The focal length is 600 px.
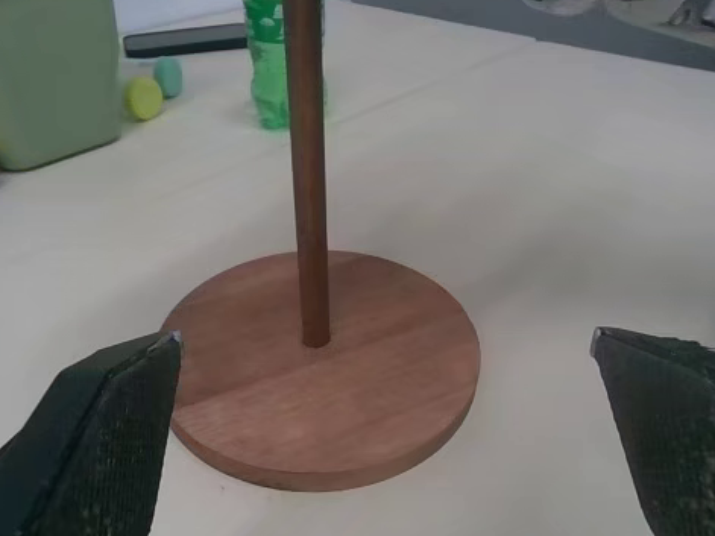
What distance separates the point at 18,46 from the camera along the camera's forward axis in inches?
14.71

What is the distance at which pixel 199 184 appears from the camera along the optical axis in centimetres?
39.3

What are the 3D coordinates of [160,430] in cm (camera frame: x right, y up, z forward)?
(-3.0, -2.4, 8.8)

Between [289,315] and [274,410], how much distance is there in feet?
0.185

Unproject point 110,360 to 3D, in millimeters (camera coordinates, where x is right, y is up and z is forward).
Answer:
(-34, -13, 80)

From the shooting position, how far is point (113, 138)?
443 millimetres

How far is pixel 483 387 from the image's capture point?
242 millimetres

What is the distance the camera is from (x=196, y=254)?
31.7cm

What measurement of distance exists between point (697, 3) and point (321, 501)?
20.4 cm

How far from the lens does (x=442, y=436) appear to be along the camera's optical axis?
0.709ft

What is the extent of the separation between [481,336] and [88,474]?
0.222 meters

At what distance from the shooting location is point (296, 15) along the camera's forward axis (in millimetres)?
173

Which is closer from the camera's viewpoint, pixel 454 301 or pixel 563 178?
pixel 454 301

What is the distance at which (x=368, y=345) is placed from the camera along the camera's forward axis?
25.0cm

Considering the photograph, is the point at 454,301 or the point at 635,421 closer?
the point at 635,421

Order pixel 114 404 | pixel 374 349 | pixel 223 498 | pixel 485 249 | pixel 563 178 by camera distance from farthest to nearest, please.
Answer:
pixel 563 178
pixel 485 249
pixel 374 349
pixel 223 498
pixel 114 404

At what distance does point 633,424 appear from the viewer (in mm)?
90

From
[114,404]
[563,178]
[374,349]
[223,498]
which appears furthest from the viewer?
[563,178]

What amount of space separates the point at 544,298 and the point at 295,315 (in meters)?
0.121

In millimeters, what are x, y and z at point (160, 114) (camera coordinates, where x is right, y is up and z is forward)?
(-164, 127, 502)

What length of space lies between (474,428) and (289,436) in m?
0.070

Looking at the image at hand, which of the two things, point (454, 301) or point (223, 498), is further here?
point (454, 301)

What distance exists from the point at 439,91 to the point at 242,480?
1.429ft
